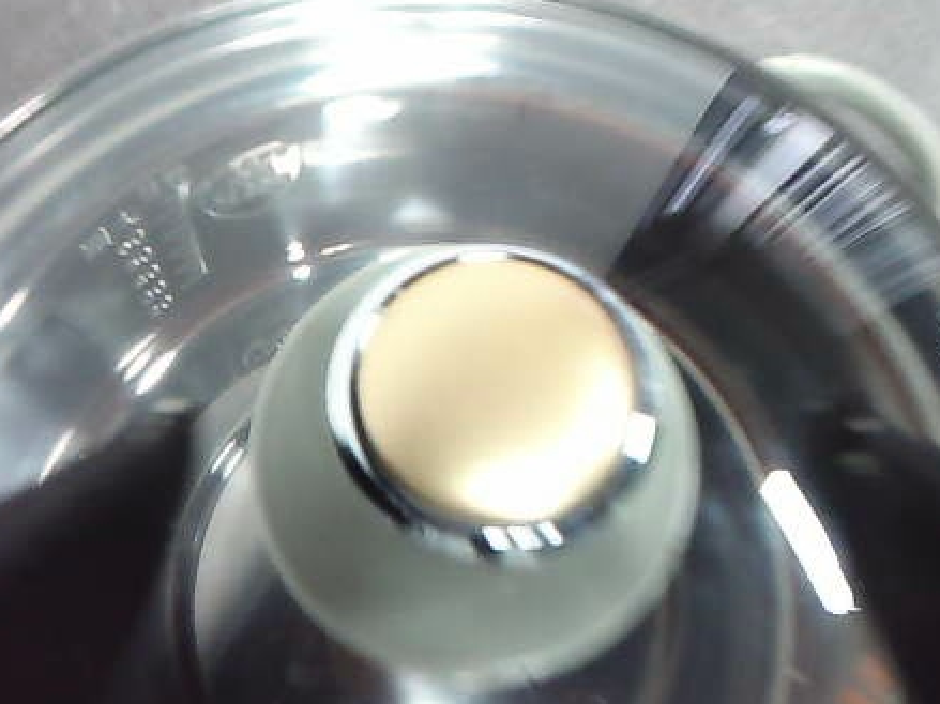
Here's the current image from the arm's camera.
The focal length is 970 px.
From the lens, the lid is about 14.4 centimeters away.
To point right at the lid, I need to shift 0.0 centimeters to the left and 1.4 centimeters up.
